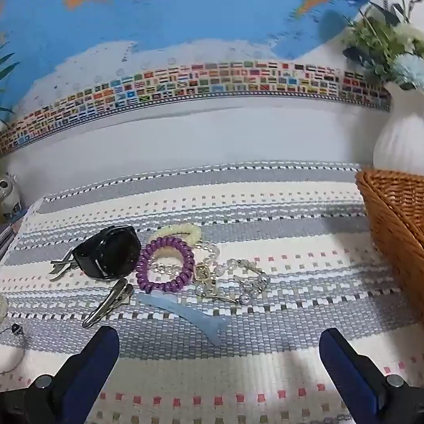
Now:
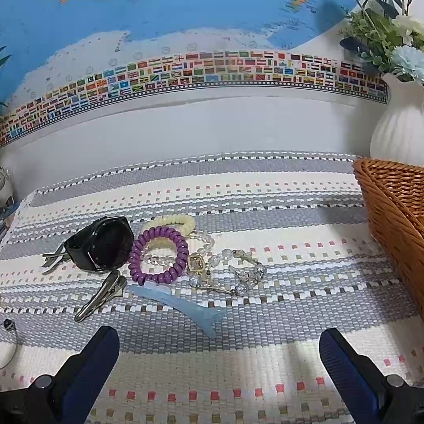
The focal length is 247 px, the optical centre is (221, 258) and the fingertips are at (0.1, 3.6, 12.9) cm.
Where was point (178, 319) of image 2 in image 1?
[184, 326]
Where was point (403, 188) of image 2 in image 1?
[405, 197]
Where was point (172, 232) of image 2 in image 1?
[178, 242]
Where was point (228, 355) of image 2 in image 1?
[232, 362]
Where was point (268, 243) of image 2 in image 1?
[272, 253]
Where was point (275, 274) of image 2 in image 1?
[278, 283]
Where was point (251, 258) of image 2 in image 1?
[255, 268]
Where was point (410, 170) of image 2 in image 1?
[412, 179]
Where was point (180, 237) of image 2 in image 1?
[186, 247]
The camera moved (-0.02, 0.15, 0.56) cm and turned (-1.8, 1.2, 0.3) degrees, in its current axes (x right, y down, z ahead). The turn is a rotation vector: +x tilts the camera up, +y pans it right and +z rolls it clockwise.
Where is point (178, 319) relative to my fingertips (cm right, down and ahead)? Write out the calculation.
Match in image 1: (184, 326)
Lens distortion: small
Without the rotation = (184, 326) rotated by (1.8, -1.2, -0.3) degrees = (179, 318)
Parallax in x = 179 - 178 = 1 px, too small to triangulate
Depth by eye ~ 17.1 cm
Right of the camera = (x - centre x) * depth / focal length = (178 - 221) * 17.1 / 247 = -3.0 cm
Down from the camera = (y - centre y) * depth / focal length = (319 - 258) * 17.1 / 247 = 4.2 cm
From the fingertips = (right, down, depth) - fingertips = (-3.0, 4.2, 17.1) - (0.1, 3.6, 12.9) = (-3.1, 0.6, 4.2) cm
Is that point where the fingertips would close? no
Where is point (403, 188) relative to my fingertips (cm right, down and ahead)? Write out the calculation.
Match in image 1: (405, 197)
Lens distortion: too large to triangulate
Depth by eye ~ 21.1 cm
Right of the camera ~ 20.4 cm
Down from the camera ~ -7.9 cm
From the fingertips = (right, down, depth) - fingertips = (20.4, -7.9, 21.1) - (0.1, 3.6, 12.9) = (20.3, -11.5, 8.2) cm
Is that point where the fingertips would close? no
